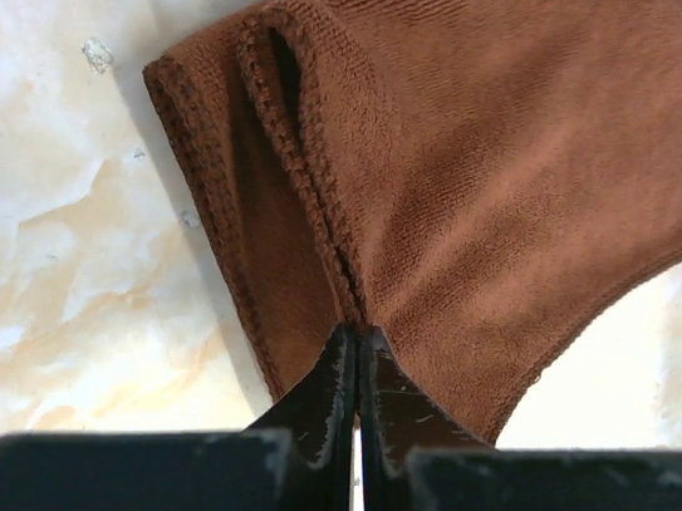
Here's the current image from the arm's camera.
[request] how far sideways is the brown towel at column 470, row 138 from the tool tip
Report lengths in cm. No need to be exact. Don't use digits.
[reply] Four centimetres to the right.
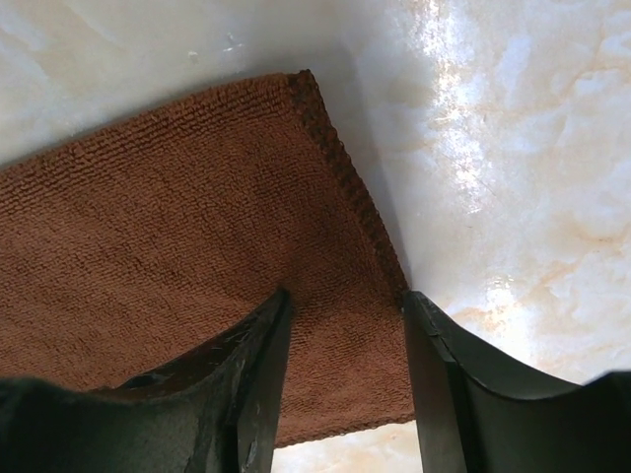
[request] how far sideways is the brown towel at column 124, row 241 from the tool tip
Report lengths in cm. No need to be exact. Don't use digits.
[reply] Seven centimetres to the left.
